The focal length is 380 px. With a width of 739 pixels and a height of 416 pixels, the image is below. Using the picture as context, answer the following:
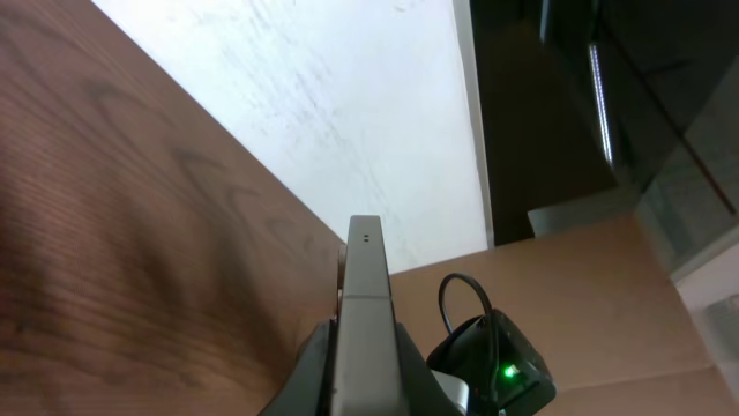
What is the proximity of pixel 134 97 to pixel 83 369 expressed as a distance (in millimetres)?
270

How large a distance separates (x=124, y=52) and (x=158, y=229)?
7.73 inches

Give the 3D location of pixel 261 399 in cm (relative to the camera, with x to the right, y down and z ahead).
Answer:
(-14.2, 24.3, 47.5)

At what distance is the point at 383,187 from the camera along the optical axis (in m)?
0.771

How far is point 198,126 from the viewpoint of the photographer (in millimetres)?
494

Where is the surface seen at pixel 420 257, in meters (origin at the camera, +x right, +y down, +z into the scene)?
(0.146, 0.148, 1.145)

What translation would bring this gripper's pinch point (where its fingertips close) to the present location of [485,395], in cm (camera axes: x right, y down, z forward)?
(7.8, 9.4, 15.9)

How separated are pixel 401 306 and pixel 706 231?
1.630 m

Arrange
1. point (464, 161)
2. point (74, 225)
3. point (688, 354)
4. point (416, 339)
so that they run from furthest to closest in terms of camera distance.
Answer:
point (416, 339)
point (688, 354)
point (464, 161)
point (74, 225)

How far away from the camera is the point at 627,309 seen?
0.936 m

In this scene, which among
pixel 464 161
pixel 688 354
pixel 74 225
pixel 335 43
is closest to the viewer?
pixel 74 225

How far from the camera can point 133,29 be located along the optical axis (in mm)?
409

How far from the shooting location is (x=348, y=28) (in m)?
0.448

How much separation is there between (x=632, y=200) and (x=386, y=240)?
70.7 cm

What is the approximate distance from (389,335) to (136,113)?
42.4 centimetres

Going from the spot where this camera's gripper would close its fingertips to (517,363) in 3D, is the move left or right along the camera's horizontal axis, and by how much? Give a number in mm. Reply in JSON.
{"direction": "right", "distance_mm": 99}

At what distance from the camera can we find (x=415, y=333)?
1129mm

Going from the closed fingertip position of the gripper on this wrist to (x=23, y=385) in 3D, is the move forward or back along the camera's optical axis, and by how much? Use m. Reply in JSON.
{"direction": "forward", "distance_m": 0.146}

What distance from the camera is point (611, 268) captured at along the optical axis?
98.9 centimetres

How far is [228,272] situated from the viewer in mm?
476

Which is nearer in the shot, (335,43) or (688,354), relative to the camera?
(335,43)

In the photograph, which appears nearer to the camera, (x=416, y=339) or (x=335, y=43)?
(x=335, y=43)

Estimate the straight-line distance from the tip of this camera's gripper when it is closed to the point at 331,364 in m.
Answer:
0.022

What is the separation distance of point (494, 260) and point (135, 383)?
38.65 inches

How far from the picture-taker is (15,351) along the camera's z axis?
24.2cm

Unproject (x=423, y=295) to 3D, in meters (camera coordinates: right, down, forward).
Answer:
(0.157, 0.270, 1.169)

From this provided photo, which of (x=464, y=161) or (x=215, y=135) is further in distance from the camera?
(x=464, y=161)
